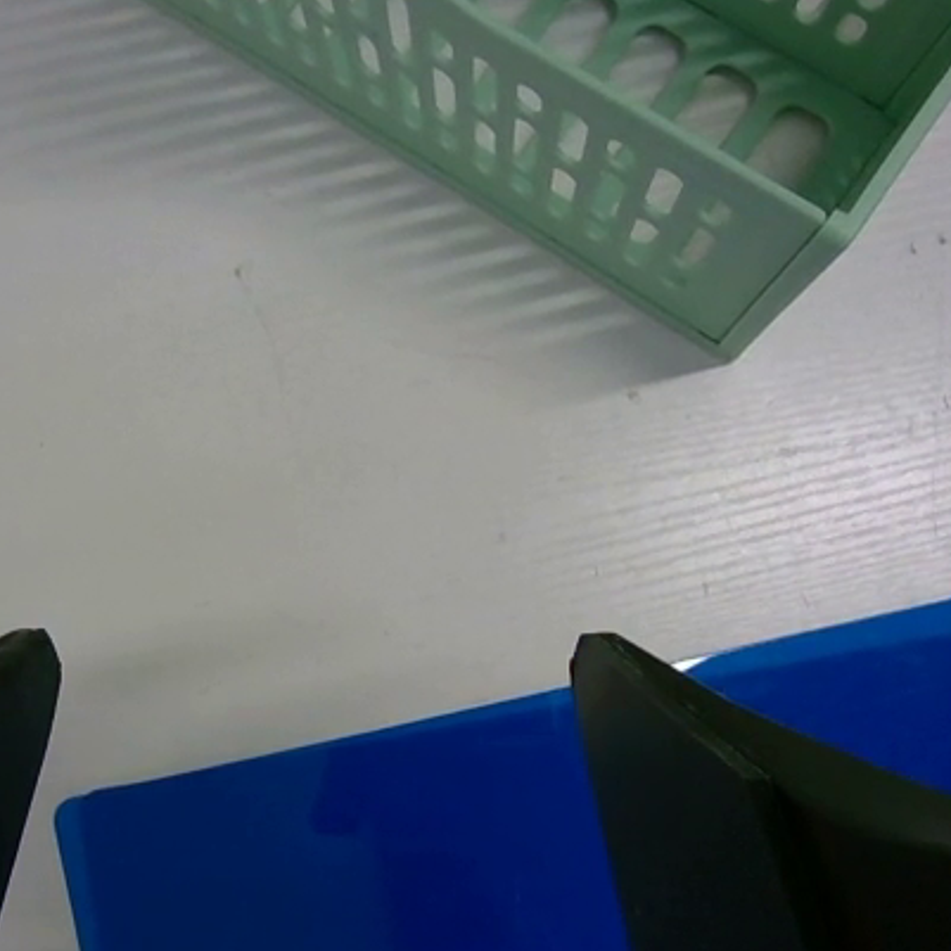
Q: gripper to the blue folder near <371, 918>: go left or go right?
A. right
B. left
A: A
